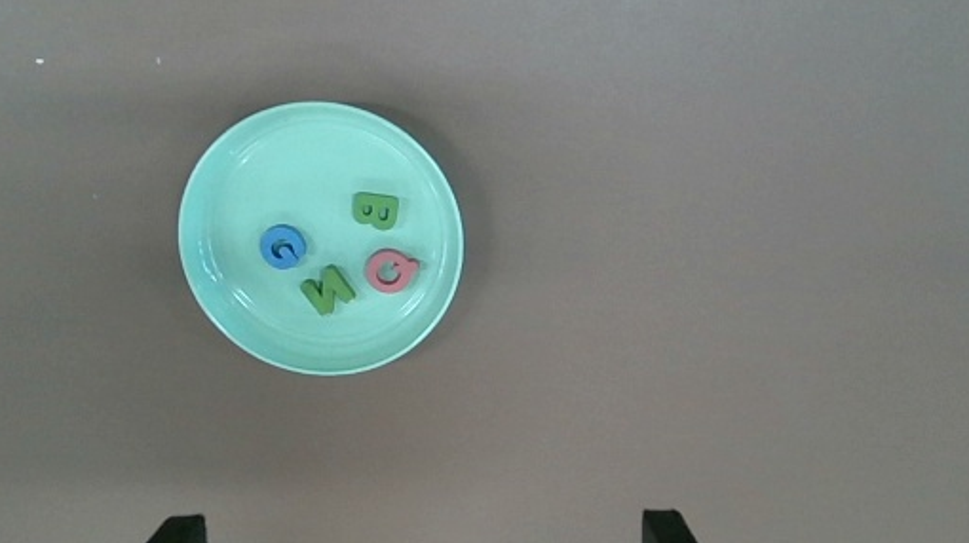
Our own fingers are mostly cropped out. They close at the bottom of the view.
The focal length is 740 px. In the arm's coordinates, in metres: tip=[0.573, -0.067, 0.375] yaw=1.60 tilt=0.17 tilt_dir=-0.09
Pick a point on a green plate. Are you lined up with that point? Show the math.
Green plate: pixel (225, 321)
Spot straight below the gripper: (462, 194)
Offset right in the image ~ -0.173 m
Offset up in the image ~ -0.086 m
Image right, in the arm's axes = (cos(yaw), sin(yaw)) = (cos(1.60), sin(1.60)) = (-0.029, 1.000)
Image up, in the arm's axes = (-sin(yaw), cos(yaw)) = (-1.000, -0.029)
Move = offset right * image right + offset up * image up = -0.173 * (-0.029, 1.000) + (-0.086) * (-1.000, -0.029) = (0.091, -0.171) m
Target = tip + move = (0.573, -0.067) + (0.091, -0.171) = (0.664, -0.238) m
Distance to move = sqrt(0.091**2 + (-0.171)**2) = 0.194 m
Lined up (within 0.02 m)? 0.194 >= 0.02, so no
